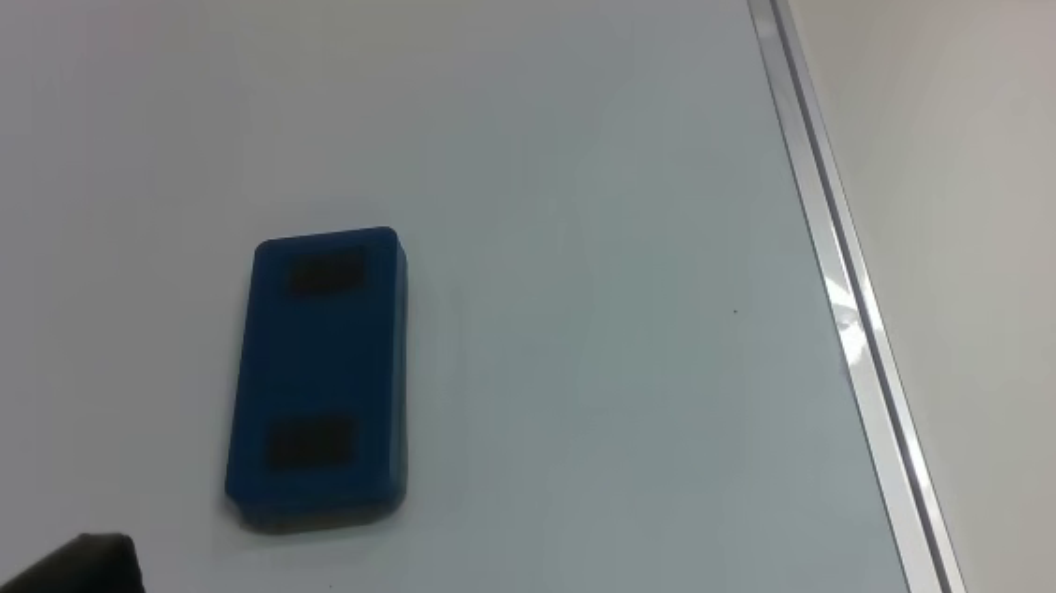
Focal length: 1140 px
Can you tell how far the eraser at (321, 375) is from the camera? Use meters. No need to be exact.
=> 0.40 m
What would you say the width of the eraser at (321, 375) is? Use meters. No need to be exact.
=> 0.06 m
